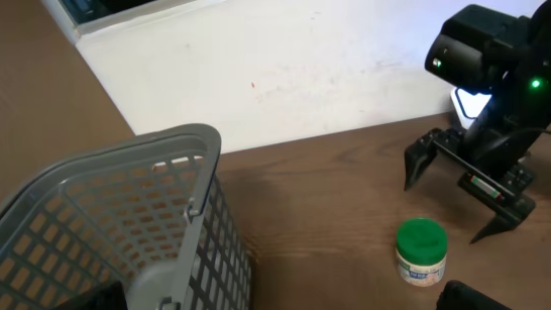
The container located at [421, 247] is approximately 62 mm in width.
